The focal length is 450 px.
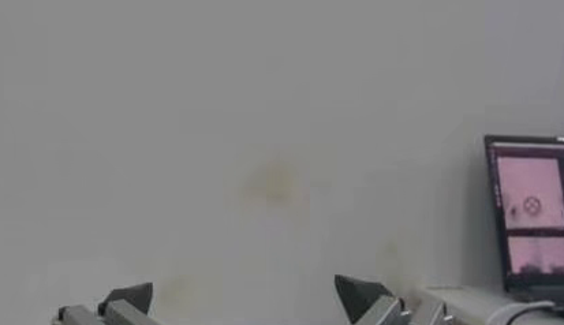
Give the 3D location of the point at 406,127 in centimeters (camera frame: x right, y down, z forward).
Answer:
(20.8, -5.8, 80.0)

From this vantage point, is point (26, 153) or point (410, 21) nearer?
point (26, 153)

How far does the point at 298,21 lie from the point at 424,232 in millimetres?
417

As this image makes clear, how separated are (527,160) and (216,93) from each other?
1.725 feet

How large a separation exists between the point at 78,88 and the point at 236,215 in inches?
12.89

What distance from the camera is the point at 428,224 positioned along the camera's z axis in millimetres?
802

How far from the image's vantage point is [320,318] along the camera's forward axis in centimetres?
75.6

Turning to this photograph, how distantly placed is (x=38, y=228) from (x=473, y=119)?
2.465 ft

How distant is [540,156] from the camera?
802 millimetres

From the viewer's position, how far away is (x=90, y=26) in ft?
2.299

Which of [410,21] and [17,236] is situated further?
[410,21]

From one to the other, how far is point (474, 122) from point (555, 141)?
0.132 meters

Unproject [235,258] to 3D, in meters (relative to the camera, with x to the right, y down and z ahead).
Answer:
(-0.077, 0.158, 0.730)

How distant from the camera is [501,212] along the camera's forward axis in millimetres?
754

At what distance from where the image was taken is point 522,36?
0.848 m

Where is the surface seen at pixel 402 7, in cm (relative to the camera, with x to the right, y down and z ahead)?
(20.0, -26.2, 80.6)

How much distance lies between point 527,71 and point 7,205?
909mm

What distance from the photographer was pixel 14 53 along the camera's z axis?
676 millimetres

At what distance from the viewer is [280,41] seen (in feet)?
2.497

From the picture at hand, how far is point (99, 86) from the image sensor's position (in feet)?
2.293
